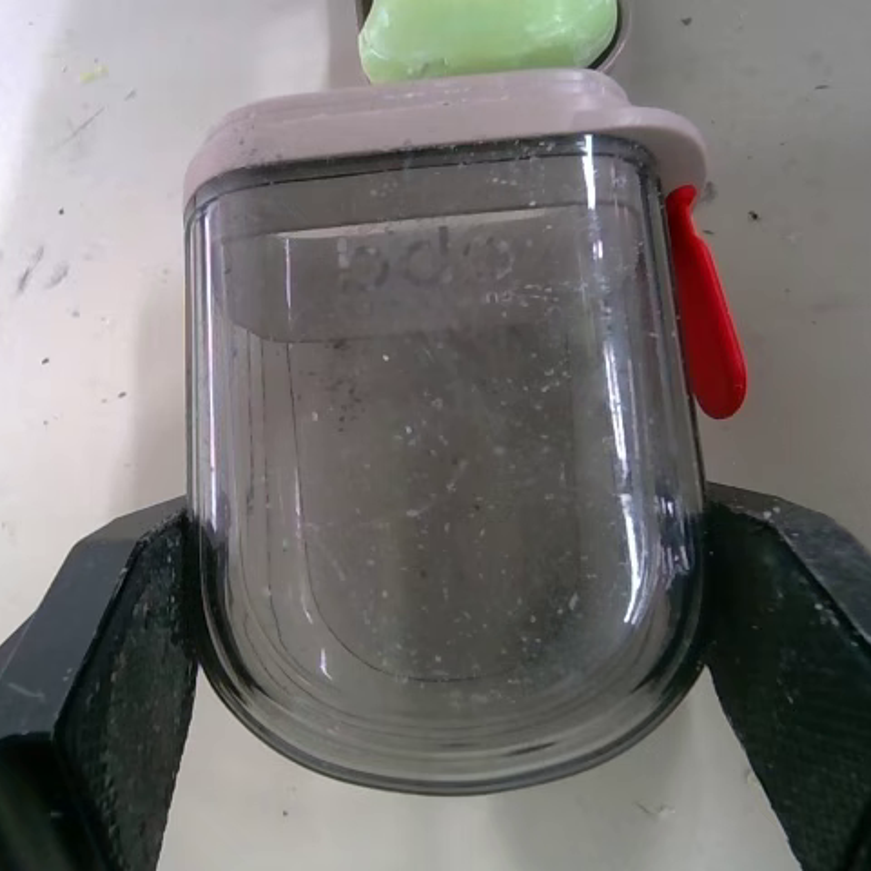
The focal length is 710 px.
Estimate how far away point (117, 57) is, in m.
0.191
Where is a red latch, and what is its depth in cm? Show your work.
Position in the image: (706, 325)
Endpoints: (672, 193), (729, 419)
Span in the image = sqrt((729 - 672)^2 + (419 - 193)^2) = 233 px
Actual span ≈ 3.2 cm
Depth = focal length * actual span / span in the image = 710 * 3.2 / 233 = 9.8 cm
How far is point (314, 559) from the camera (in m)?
0.086
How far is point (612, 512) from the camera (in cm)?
8.2
